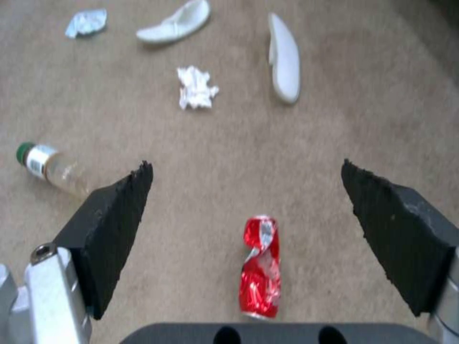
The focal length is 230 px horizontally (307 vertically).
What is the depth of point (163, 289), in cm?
39.1
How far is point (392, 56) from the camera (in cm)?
68.1
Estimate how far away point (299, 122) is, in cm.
56.4
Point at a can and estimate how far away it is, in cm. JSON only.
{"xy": [260, 267], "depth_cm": 34.6}
